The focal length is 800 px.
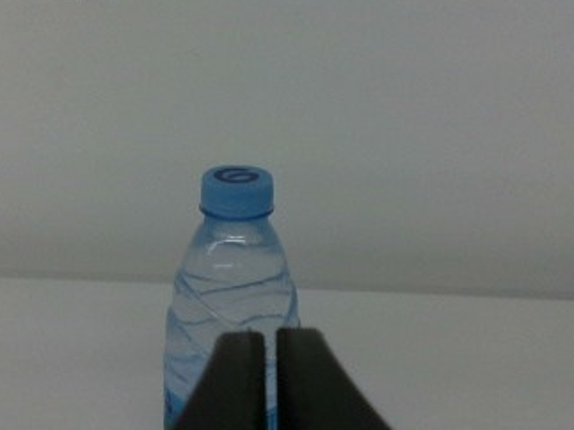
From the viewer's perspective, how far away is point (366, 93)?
0.60 metres

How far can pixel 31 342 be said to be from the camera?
0.52 meters

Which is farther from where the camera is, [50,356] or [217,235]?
[50,356]

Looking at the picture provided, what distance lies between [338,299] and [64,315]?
197 millimetres

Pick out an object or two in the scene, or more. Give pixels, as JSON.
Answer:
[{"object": "water bottle", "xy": [231, 276]}]

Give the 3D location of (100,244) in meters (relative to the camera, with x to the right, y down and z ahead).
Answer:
(-0.151, 0.024, 0.644)

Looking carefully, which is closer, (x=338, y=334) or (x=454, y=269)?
(x=338, y=334)

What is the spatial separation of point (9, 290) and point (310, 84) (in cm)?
26.9

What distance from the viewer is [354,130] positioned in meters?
0.61

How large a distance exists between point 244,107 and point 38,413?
0.886ft

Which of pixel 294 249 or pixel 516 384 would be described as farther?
pixel 294 249

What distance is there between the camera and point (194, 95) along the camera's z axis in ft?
1.96

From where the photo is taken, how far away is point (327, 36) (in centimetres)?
58.3

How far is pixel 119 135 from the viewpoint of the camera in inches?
23.98

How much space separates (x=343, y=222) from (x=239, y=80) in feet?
0.46

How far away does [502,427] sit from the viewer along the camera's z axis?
46.1 centimetres

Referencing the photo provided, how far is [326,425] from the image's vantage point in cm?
8.8

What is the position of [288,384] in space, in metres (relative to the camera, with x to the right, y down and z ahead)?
(0.000, 0.021, 0.099)
